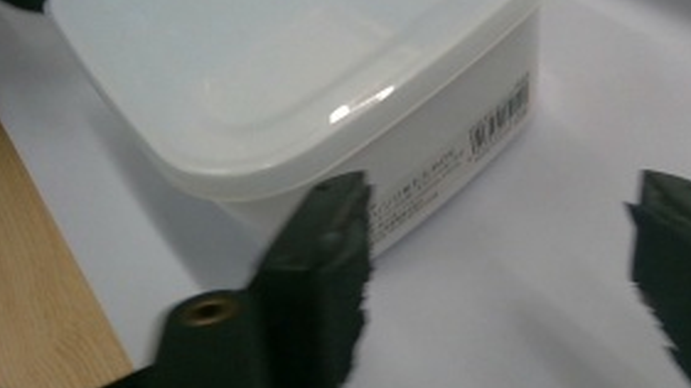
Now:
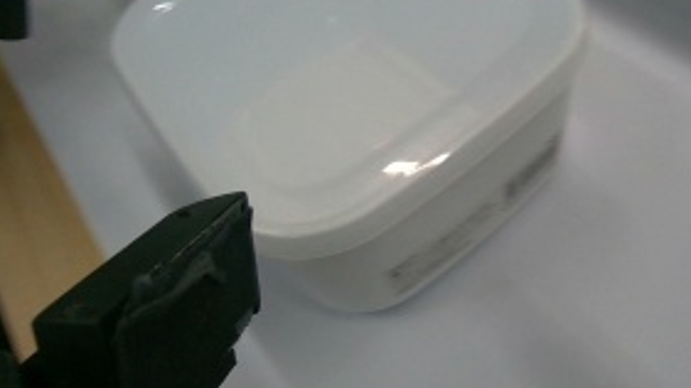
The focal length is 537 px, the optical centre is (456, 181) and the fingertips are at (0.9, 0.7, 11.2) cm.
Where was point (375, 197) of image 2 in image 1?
[317, 133]
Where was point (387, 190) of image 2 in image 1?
[330, 126]
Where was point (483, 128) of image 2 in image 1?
[432, 62]
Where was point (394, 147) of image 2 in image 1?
[339, 85]
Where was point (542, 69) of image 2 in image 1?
out of view
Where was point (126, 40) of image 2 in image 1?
out of view
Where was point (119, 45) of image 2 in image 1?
[60, 1]
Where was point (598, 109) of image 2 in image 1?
[573, 62]
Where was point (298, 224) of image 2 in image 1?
[240, 163]
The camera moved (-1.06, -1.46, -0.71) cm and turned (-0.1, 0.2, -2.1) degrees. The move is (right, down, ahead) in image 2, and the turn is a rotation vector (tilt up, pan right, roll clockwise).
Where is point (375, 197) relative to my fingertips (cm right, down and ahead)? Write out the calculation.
In image 1: (317, 133)
Lens distortion: small
Without the rotation = (317, 133) rotated by (0.1, -0.2, 2.1) degrees = (317, 127)
Shift in y = 127 - 197 = -70 px
Pixels from centre = 127 - 181 = -54 px
Depth = (focal length * move down - pixels from centre * move ahead) / shift = (537 * (-1.46) - (-54) * (-0.71)) / (-70) = (-784.02 - 38.34) / (-70) = -822.36 / (-70) = 11.7 cm
Right of the camera = (x - centre x) * depth / focal length = (375 - 456) * 11.7 / 537 = -1.8 cm
Down from the camera = (y - centre y) * depth / focal length = (197 - 181) * 11.7 / 537 = 0.3 cm
From the fingertips = (right, down, depth) - fingertips = (-1.8, 0.3, 11.7) - (0.9, 0.7, 11.2) = (-2.7, -0.4, 0.5) cm
If I closed now, would that point be between the fingertips? maybe
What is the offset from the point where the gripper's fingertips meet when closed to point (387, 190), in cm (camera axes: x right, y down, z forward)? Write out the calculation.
In image 1: (330, 126)
Lens distortion: small
Without the rotation = (330, 126) rotated by (0.1, -0.2, 2.1) degrees = (330, 120)
Shift in y = 120 - 190 = -70 px
Pixels from centre = 120 - 181 = -61 px
Depth = (focal length * move down - pixels from centre * move ahead) / shift = (537 * (-1.46) - (-61) * (-0.71)) / (-70) = (-784.02 - 43.31) / (-70) = -827.33 / (-70) = 11.8 cm
Right of the camera = (x - centre x) * depth / focal length = (387 - 456) * 11.8 / 537 = -1.5 cm
Down from the camera = (y - centre y) * depth / focal length = (190 - 181) * 11.8 / 537 = 0.2 cm
From the fingertips = (right, down, depth) - fingertips = (-1.5, 0.2, 11.8) - (0.9, 0.7, 11.2) = (-2.4, -0.5, 0.6) cm
If I closed now, would that point be between the fingertips? maybe
